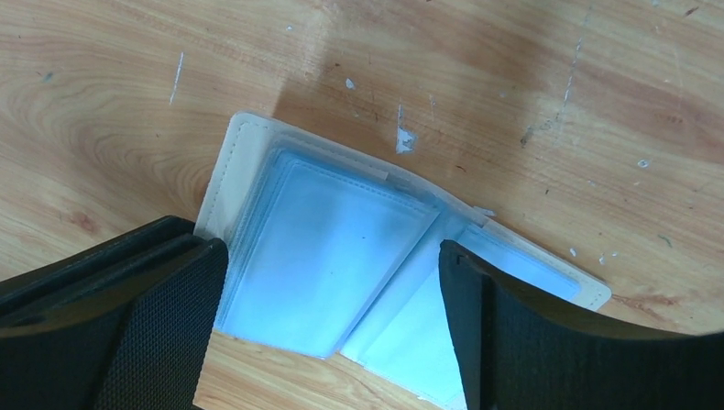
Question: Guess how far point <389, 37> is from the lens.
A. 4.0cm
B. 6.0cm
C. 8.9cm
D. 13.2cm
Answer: D.

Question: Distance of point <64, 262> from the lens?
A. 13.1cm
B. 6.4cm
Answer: A.

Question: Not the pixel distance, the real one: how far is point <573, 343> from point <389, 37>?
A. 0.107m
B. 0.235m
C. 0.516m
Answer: A.

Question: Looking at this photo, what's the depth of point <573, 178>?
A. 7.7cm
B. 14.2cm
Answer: B.

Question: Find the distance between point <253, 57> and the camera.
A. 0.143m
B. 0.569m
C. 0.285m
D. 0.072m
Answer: A.

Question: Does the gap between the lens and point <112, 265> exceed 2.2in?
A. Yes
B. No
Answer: A.

